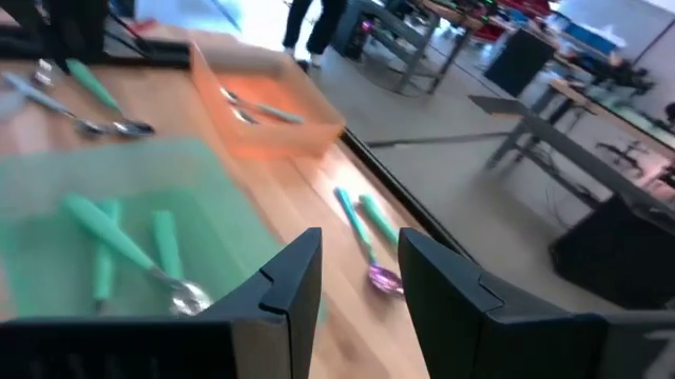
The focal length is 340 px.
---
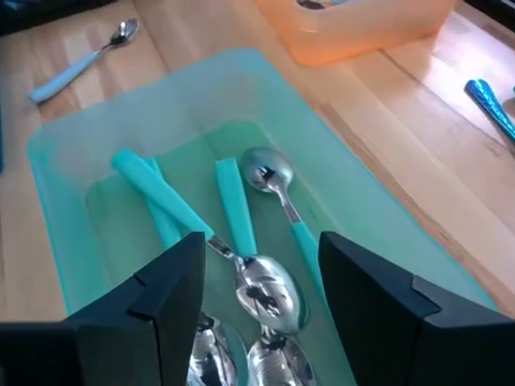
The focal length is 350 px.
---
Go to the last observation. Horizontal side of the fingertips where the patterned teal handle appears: right
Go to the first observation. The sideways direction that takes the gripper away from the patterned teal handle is right.
